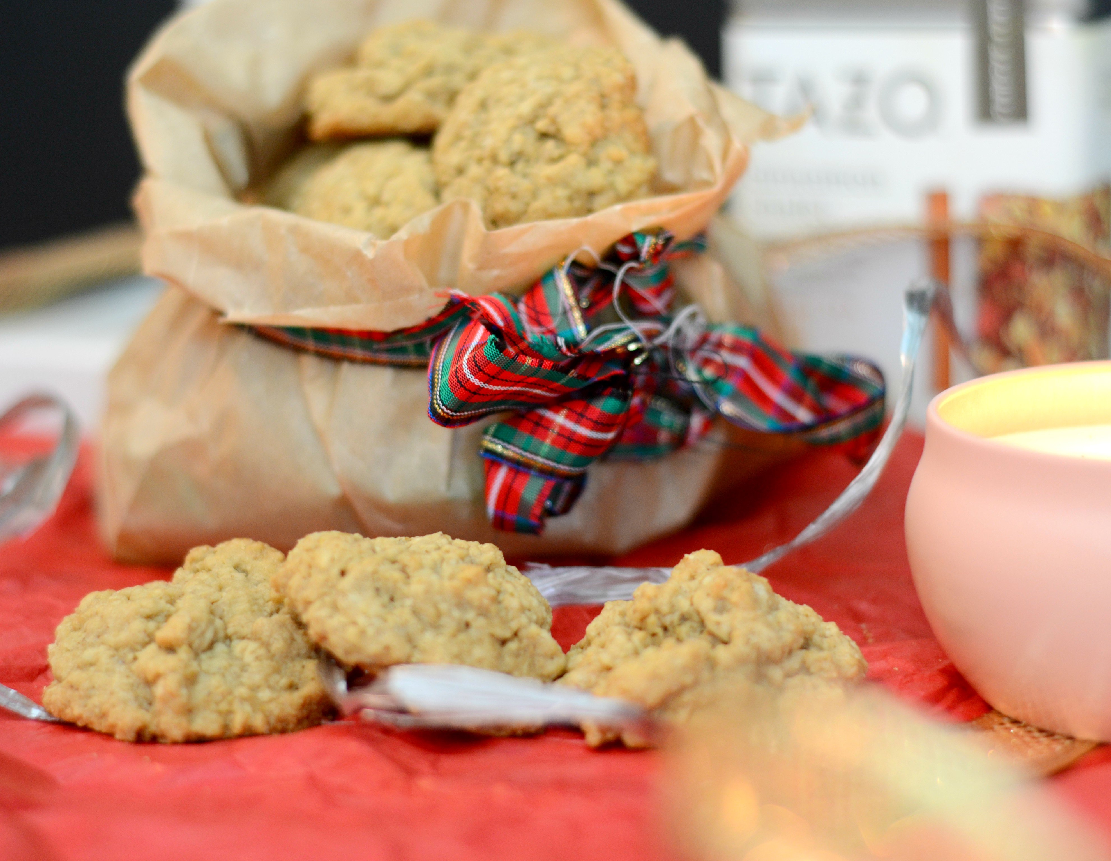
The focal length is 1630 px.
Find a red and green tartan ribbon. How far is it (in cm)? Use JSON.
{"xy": [602, 378], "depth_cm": 42.2}
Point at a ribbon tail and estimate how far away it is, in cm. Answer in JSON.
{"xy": [549, 457], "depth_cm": 42.4}
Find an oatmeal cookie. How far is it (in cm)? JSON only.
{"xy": [704, 643], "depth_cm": 35.7}
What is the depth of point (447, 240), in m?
0.425
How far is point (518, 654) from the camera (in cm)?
36.5
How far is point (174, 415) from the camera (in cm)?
46.3
